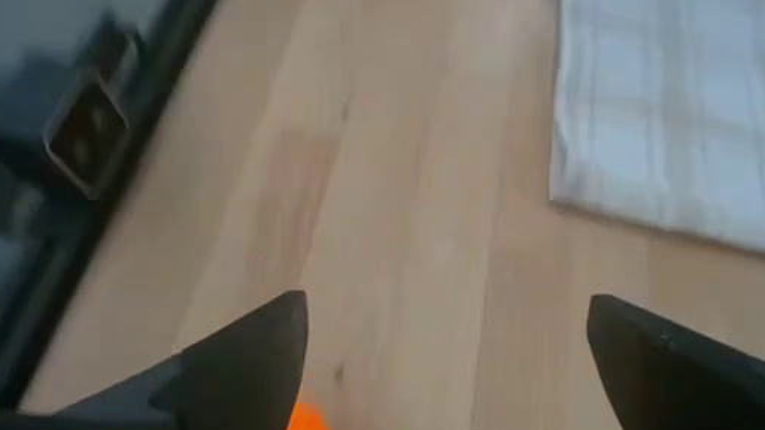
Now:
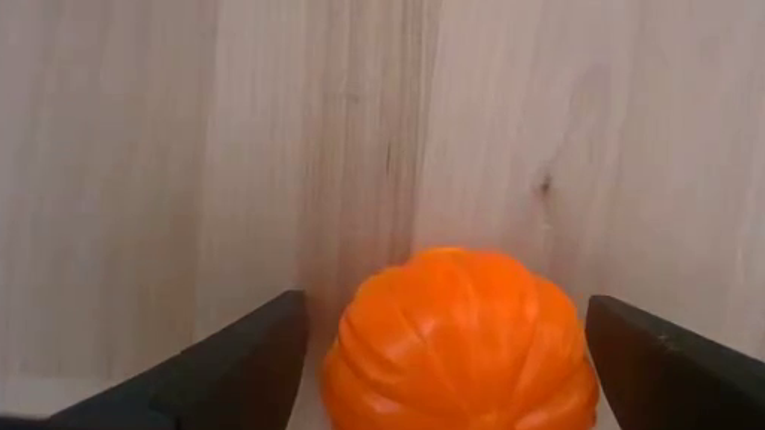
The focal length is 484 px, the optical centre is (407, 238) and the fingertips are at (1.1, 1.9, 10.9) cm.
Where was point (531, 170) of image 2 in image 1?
[332, 365]
